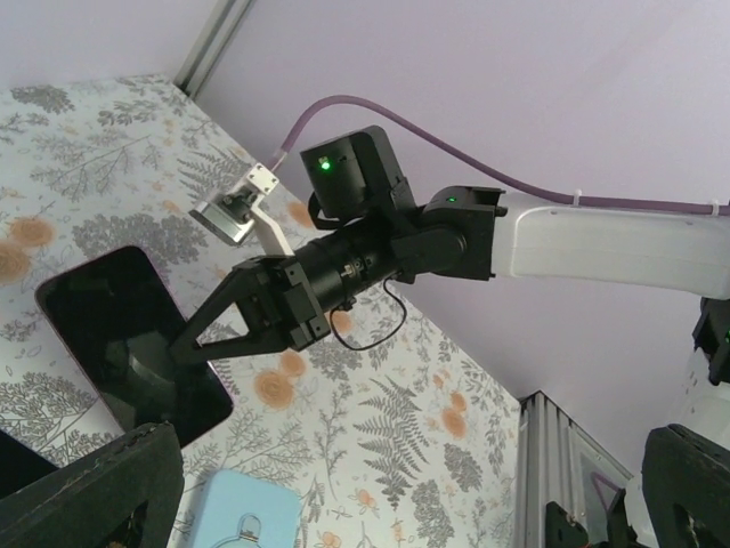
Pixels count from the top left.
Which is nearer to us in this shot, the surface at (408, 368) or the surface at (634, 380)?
surface at (408, 368)
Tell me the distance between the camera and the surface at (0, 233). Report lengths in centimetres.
40.4
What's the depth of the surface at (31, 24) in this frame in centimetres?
47.0
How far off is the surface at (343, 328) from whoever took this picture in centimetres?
59.3
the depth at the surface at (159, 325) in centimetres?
35.9
